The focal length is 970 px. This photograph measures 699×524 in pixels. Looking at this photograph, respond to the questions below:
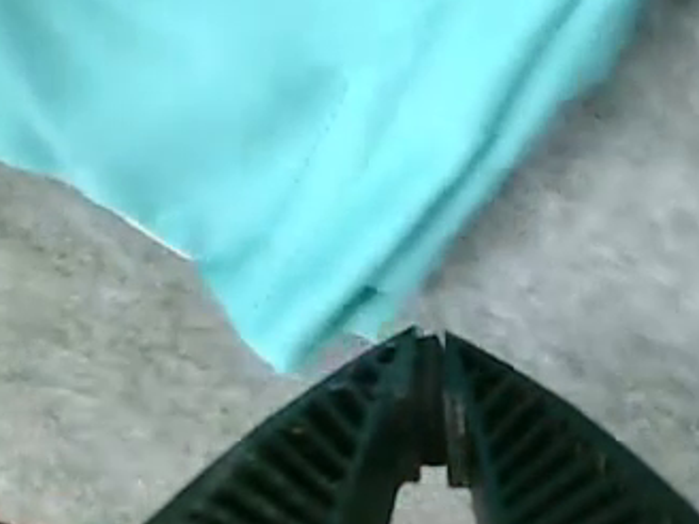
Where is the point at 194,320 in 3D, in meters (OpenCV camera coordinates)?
(-0.029, 0.011, 0.189)

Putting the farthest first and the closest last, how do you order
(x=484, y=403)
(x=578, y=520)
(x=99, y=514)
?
(x=99, y=514), (x=484, y=403), (x=578, y=520)

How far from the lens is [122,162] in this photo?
0.553 feet

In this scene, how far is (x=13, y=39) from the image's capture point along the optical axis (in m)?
0.161

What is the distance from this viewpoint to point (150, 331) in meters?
0.194

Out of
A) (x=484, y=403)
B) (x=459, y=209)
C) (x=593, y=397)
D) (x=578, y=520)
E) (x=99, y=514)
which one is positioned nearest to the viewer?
(x=578, y=520)

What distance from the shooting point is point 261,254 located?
0.171m

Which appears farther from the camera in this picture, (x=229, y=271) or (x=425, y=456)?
(x=229, y=271)

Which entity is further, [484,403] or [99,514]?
[99,514]

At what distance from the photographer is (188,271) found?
0.182 meters

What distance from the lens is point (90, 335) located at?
19.9 centimetres

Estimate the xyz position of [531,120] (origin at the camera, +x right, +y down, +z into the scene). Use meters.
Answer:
(0.026, -0.020, 0.135)

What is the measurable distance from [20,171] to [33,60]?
0.080 feet

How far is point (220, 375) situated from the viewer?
7.72 inches

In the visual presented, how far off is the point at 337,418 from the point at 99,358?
0.328 ft

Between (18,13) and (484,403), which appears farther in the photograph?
(18,13)

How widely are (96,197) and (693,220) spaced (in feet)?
0.332

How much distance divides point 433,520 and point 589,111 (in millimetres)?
103

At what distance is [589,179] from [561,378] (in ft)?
0.140

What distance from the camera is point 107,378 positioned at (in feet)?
0.674

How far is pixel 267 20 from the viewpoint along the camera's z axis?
0.478ft

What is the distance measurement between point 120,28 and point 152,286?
5.1 centimetres

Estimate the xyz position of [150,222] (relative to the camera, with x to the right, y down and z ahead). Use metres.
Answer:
(-0.035, -0.007, 0.176)
